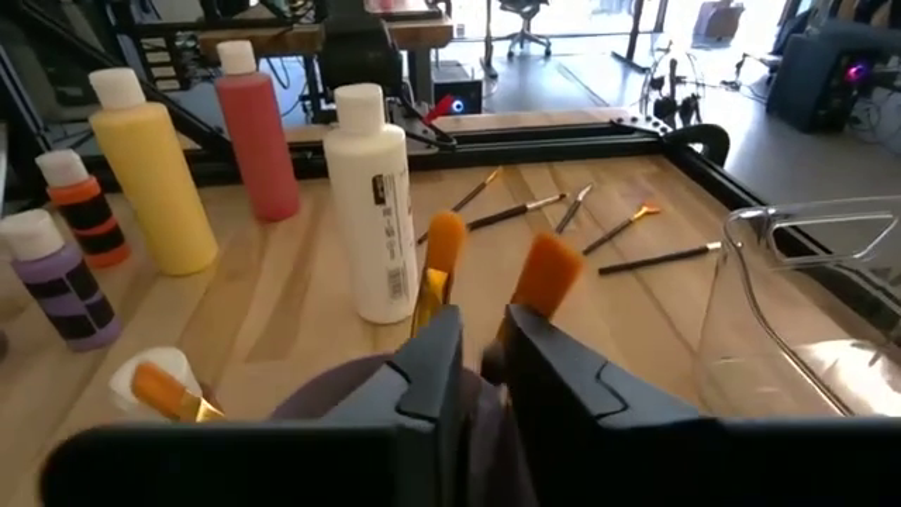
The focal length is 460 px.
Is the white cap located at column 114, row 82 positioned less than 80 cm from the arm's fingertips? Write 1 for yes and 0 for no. 1
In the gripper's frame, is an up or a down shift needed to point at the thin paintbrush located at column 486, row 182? down
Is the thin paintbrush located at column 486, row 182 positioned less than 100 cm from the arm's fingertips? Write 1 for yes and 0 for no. 1
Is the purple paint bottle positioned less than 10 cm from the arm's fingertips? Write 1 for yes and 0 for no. 0
